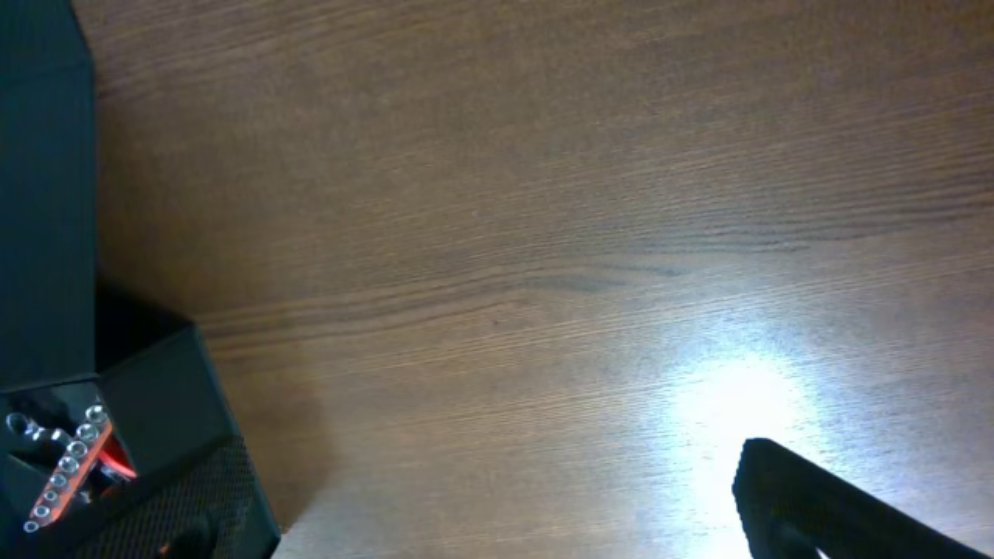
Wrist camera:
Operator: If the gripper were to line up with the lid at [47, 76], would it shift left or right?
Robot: left
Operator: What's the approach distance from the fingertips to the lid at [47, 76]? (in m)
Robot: 0.238
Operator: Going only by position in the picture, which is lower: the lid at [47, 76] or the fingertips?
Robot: the fingertips
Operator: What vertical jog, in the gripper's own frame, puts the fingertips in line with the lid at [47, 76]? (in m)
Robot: 0.057 up
